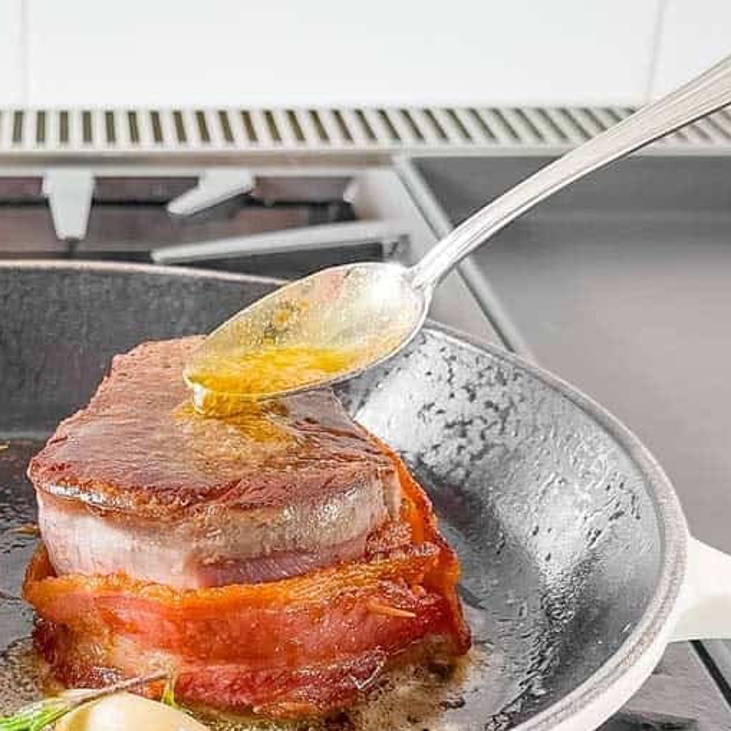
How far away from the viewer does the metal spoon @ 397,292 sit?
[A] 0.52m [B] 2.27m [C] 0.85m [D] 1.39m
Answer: [A] 0.52m
